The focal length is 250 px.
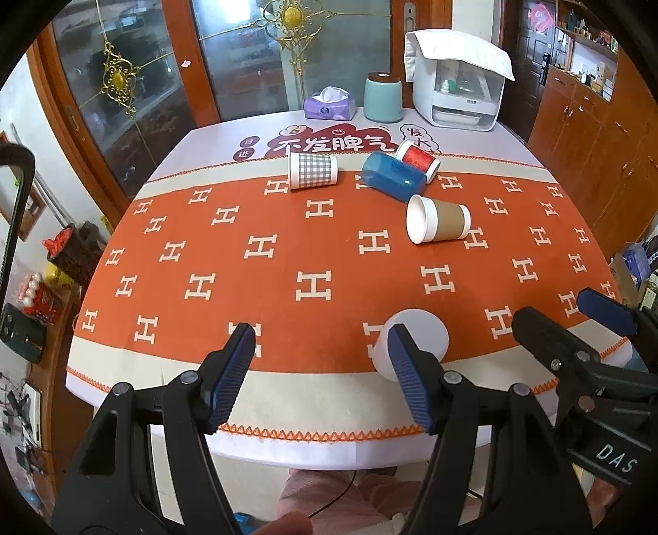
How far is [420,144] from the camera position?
1.839ft

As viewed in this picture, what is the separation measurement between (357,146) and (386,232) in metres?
0.28

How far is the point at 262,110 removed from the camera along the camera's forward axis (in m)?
0.78

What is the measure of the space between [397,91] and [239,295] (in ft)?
2.10

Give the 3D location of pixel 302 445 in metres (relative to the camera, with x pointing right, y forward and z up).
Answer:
(-0.022, 0.227, -0.207)

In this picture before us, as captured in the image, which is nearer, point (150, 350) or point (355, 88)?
point (150, 350)

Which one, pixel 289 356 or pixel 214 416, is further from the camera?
pixel 289 356

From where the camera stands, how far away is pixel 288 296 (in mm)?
341

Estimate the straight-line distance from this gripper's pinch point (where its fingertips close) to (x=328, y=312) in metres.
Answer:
0.20

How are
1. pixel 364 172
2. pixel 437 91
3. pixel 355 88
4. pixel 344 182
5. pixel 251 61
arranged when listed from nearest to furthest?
pixel 364 172 → pixel 344 182 → pixel 437 91 → pixel 251 61 → pixel 355 88

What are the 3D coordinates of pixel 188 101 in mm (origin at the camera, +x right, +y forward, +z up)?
(-470, 669, 555)

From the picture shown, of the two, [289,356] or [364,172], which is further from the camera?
[364,172]

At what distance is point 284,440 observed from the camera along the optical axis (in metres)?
0.23

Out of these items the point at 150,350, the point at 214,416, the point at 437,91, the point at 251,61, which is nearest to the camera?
the point at 214,416

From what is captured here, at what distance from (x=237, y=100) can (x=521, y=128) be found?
3171 millimetres

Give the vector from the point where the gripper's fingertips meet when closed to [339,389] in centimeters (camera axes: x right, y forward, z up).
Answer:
(2.0, 13.4, -11.4)

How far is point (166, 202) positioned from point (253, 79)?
1.717ft

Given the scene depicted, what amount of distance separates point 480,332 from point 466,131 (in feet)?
2.07

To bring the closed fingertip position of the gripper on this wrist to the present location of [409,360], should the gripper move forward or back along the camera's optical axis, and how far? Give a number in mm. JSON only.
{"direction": "back", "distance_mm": 39}

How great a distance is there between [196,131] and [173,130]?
50.43 inches

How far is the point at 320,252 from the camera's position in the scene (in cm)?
38.1

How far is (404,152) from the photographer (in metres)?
0.43

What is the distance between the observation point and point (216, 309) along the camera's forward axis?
33.5cm

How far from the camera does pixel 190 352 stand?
0.975 ft

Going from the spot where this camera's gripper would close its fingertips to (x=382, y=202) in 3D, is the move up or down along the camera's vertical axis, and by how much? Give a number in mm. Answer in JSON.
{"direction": "up", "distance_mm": 136}

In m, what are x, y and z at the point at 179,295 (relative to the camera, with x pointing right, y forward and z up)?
(-0.227, 0.353, -0.057)

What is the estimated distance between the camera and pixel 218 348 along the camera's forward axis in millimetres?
300
